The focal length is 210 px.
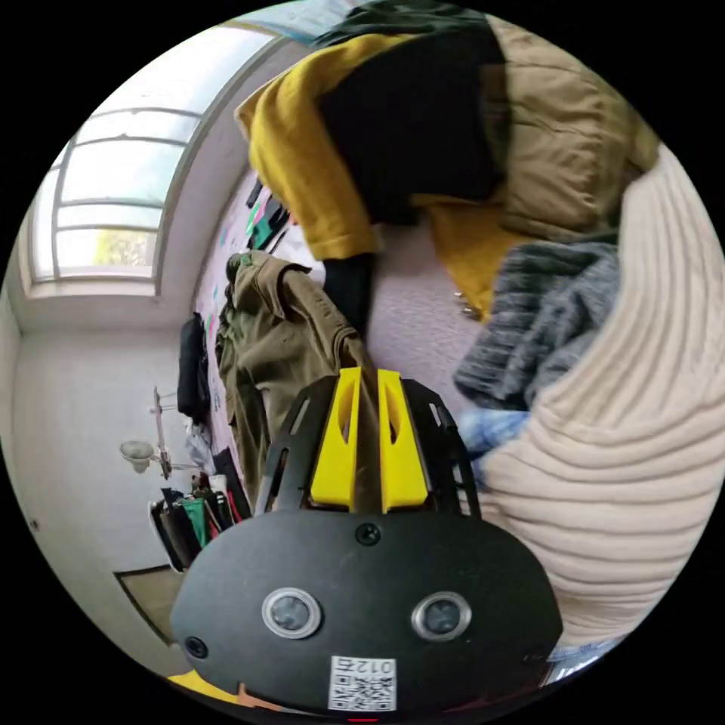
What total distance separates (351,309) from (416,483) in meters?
0.249

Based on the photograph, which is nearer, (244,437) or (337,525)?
(337,525)

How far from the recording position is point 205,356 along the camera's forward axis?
1204mm

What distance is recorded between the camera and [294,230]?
1.407 feet

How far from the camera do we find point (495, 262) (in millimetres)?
167

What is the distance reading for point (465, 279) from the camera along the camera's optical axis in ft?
0.617

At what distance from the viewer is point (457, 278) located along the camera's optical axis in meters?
0.195

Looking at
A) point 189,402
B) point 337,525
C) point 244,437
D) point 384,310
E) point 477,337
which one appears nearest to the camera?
point 337,525

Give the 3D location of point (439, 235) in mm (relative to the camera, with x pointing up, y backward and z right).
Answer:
(151, -203, 86)

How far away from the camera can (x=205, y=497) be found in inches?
29.32

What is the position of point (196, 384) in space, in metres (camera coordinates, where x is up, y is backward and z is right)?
(-0.099, -1.161, -1.117)

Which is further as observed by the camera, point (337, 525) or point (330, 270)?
point (330, 270)

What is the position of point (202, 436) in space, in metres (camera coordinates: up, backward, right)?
(-0.500, -1.256, -1.188)

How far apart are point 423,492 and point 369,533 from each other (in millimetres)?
23

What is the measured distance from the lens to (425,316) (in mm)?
226

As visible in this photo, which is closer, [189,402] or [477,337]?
[477,337]

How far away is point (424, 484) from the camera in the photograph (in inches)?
2.46

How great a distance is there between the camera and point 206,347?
4.046 ft

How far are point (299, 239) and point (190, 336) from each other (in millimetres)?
1364

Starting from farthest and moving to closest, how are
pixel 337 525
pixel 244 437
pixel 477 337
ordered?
pixel 244 437 → pixel 477 337 → pixel 337 525

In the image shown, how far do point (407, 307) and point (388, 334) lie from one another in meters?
0.040

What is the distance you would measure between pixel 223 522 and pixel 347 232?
1.216 m

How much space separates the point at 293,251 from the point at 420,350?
0.384m
